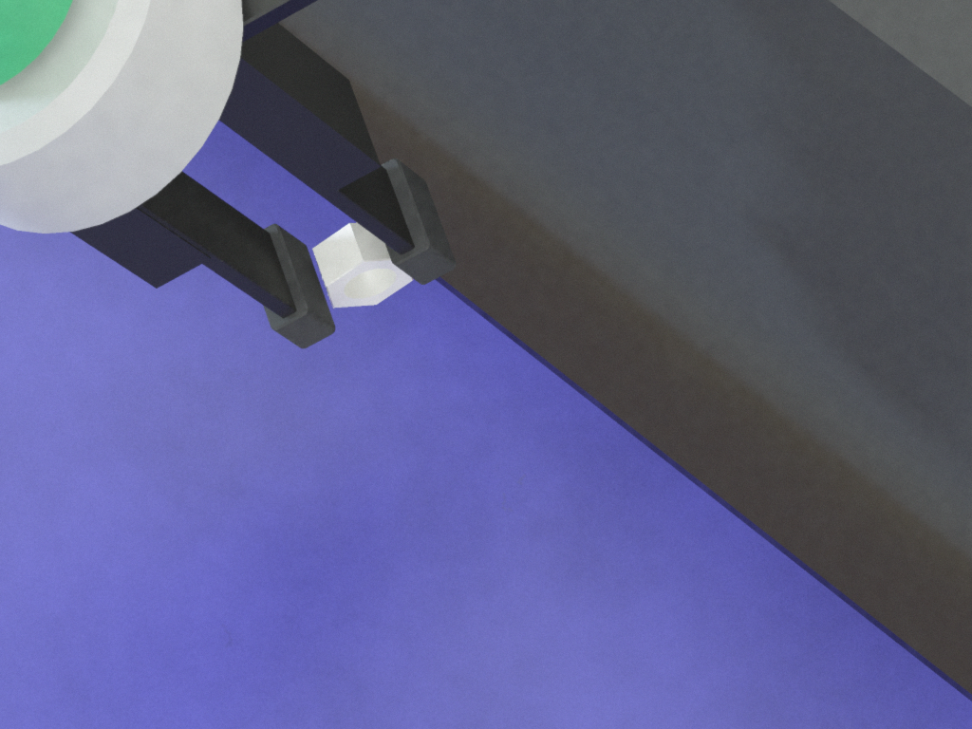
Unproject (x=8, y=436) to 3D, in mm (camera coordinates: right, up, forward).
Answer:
(-116, -17, 1049)

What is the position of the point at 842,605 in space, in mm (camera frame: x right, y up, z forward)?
(85, -57, 1034)

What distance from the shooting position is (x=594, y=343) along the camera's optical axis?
3.722 ft

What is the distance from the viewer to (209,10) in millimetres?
834

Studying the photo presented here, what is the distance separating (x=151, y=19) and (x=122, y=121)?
2.0 cm

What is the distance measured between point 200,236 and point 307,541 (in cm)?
13.8

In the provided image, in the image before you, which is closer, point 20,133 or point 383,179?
point 20,133

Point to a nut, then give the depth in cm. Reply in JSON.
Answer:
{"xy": [357, 268], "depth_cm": 96.2}

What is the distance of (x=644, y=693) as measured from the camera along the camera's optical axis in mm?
1026

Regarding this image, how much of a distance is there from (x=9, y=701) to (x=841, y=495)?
218mm

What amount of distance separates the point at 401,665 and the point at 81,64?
25.9 centimetres

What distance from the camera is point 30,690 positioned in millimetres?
1026

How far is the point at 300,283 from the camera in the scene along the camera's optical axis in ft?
3.16

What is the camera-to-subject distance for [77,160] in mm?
822

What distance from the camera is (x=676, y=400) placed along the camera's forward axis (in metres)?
1.12

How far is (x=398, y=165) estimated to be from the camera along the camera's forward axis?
37.75 inches

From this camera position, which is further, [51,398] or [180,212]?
[51,398]

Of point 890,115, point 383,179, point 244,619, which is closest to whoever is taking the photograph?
point 890,115
